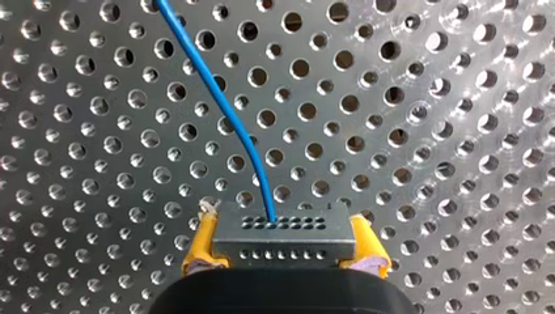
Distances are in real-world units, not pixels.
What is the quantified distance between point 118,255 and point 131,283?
0.063 ft

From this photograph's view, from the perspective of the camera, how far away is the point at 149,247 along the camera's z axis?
22.3 cm

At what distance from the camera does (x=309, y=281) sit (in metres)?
0.09

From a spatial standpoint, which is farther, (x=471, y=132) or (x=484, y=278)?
(x=484, y=278)

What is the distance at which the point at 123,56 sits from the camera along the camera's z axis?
189 mm

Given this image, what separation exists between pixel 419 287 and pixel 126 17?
200 mm

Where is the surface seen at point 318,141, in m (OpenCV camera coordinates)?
(0.019, -0.013, 0.192)

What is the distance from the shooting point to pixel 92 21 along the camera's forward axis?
18.1 cm

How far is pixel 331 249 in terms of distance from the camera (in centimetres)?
12.2

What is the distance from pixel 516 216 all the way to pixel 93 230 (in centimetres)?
22.2

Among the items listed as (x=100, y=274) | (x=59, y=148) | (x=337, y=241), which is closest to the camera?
(x=337, y=241)

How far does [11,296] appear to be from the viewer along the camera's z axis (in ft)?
0.79

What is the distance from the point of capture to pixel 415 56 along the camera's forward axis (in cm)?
17.5

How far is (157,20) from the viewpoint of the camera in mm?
179

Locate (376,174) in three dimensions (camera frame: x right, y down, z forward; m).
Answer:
(0.048, 0.003, 0.195)

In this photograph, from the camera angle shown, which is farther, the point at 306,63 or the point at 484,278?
the point at 484,278

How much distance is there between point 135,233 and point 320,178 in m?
0.11

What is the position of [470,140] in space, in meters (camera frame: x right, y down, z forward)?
(0.090, -0.013, 0.186)

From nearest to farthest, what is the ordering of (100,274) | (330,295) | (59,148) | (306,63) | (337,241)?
1. (330,295)
2. (337,241)
3. (306,63)
4. (59,148)
5. (100,274)

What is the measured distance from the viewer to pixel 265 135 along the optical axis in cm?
19.3

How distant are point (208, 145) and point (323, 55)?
71 mm

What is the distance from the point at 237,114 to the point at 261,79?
20 millimetres

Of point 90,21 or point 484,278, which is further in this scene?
point 484,278
